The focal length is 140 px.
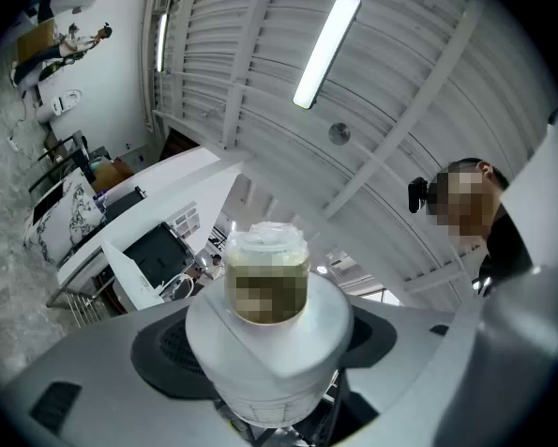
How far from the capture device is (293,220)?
678.0 centimetres

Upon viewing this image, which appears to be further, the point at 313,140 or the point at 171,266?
the point at 313,140

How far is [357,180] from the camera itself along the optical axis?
52.45 inches

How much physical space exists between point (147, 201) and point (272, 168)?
5.340 ft

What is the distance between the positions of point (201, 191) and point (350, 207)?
1848 millimetres

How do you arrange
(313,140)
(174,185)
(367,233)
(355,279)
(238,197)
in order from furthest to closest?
1. (238,197)
2. (355,279)
3. (367,233)
4. (313,140)
5. (174,185)

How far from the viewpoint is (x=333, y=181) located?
165.6cm

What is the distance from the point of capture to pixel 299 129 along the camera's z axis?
1481 mm

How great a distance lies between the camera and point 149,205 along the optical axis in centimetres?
106.7

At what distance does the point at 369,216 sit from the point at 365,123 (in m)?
1.051

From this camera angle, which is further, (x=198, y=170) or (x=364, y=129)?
(x=198, y=170)

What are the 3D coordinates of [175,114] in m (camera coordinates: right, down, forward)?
(-2.145, -2.347, 2.124)

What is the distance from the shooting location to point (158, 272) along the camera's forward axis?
106.5 cm

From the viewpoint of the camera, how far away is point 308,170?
174.9 centimetres

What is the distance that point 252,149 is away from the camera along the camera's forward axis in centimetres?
199.4

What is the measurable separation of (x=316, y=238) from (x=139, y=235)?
244.78 inches

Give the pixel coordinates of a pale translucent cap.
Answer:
(266, 249)

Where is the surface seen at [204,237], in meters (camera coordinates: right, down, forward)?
(-2.397, 0.443, 4.239)
